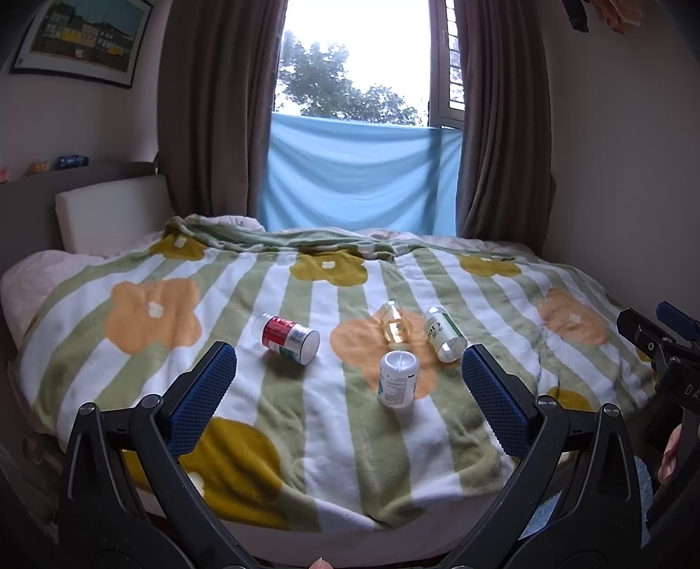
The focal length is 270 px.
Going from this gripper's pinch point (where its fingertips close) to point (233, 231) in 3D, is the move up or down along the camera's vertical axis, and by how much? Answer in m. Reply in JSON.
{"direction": "up", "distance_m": 0.173}

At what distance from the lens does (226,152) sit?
1.04 metres

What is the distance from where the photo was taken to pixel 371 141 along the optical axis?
1.31 meters

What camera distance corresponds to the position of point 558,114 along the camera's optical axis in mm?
980

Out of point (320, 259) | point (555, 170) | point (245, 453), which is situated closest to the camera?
point (245, 453)

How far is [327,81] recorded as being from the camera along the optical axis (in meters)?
1.19

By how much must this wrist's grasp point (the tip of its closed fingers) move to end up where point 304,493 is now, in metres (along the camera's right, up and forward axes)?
(-0.055, -0.239, 0.110)

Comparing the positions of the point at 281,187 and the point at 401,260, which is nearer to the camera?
the point at 401,260

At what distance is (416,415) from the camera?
14.19 inches

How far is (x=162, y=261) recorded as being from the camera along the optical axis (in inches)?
26.93

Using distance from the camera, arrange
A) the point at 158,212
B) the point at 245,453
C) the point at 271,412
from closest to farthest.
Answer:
the point at 245,453, the point at 271,412, the point at 158,212

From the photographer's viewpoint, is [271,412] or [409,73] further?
[409,73]

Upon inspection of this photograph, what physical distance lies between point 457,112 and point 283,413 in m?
1.60

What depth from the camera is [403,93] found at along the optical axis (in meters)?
1.25

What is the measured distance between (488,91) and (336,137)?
0.86 metres

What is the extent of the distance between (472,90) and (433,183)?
0.58 meters

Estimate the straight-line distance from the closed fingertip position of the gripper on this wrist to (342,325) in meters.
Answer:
0.47

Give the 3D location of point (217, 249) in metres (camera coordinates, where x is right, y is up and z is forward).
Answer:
(-0.471, 0.068, 0.874)

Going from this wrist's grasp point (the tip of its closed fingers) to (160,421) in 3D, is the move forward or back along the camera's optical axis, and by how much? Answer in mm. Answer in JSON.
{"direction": "back", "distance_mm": 73}

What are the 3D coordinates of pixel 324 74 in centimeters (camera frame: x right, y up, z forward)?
(-13.6, 104.0, 116.8)

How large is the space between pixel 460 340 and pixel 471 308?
250 mm

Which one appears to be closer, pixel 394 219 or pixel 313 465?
pixel 313 465

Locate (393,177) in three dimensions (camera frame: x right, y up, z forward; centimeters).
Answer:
(23.4, 49.2, 138.0)

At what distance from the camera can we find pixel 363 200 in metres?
1.41

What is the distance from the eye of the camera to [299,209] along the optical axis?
139.7 cm

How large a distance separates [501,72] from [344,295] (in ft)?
4.56

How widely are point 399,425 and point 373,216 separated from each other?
121.1 centimetres
